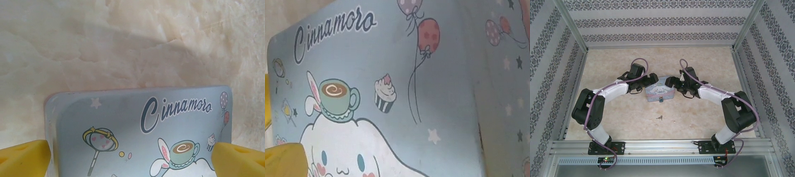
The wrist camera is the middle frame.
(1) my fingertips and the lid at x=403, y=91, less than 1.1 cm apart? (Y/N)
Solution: N.
